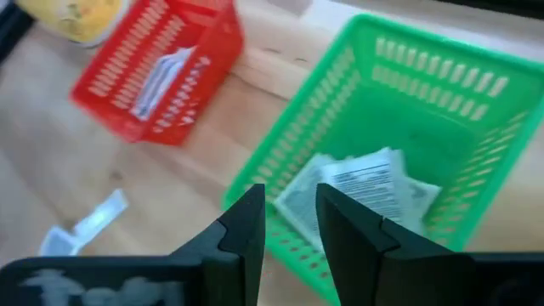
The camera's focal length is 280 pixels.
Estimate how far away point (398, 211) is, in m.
0.168
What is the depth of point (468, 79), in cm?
15.9
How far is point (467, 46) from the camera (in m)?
0.147
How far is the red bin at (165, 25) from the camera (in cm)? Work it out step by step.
Real size ≈ 11.4 cm
Opposite edges: (116, 29), (213, 93)
Size in pixels = sqrt((213 - 116)^2 + (93 - 29)^2) = 116 px
Depth = focal length * real size / size in pixels = 280 * 11.4 / 116 = 27.5 cm
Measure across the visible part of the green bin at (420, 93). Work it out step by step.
Real size ≈ 11.2 cm
Opposite edges: (302, 87), (481, 216)
Size in pixels = sqrt((481 - 302)^2 + (216 - 87)^2) = 221 px
